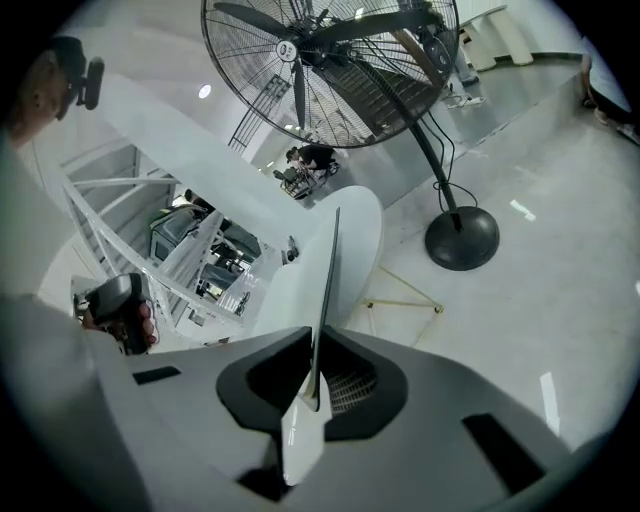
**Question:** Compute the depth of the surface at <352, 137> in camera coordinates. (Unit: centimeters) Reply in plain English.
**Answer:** Depth: 47.4 cm.

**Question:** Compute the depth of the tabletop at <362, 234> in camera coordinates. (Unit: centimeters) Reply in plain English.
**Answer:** Depth: 21.5 cm.

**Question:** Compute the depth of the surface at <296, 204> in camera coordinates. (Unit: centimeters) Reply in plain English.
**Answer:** Depth: 86.9 cm.

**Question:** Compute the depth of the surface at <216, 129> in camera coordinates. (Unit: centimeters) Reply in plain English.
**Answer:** Depth: 398.1 cm.

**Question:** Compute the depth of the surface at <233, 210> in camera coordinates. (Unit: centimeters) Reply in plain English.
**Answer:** Depth: 69.6 cm.

